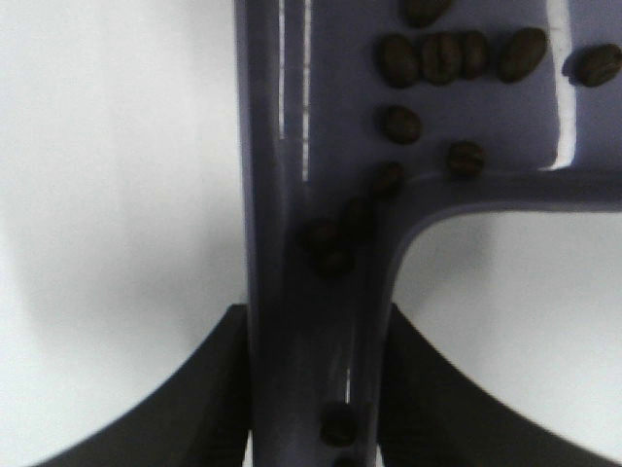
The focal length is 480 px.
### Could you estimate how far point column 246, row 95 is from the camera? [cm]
around 10.4 centimeters

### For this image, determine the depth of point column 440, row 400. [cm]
around 7.6 centimeters

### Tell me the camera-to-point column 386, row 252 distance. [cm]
around 11.1 centimeters

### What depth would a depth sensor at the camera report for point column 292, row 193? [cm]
around 11.0 centimeters

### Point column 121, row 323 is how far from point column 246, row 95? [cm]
around 6.9 centimeters

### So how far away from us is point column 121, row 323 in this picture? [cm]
around 12.6 centimeters

